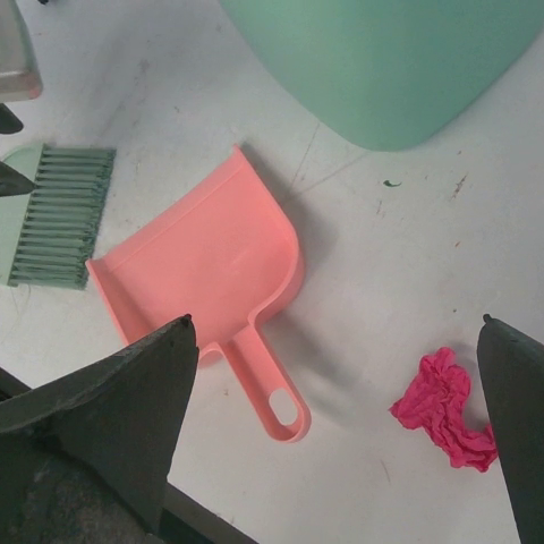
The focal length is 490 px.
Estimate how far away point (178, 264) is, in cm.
35.9
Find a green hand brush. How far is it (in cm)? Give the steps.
Pixel: (32, 229)
Opposite edges: (22, 282), (53, 147)
Apparent size = sqrt((53 - 22)^2 + (282 - 147)^2) = 139 px
Actual size: about 11.5 cm
Distance from the camera = focal length * actual size / apparent size = 490 * 11.5 / 139 = 40.5 cm
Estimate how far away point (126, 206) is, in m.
0.38
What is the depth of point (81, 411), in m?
0.08
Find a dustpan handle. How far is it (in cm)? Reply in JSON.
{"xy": [255, 365], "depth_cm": 30.5}
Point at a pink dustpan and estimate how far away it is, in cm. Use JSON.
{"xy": [209, 265], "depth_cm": 35.4}
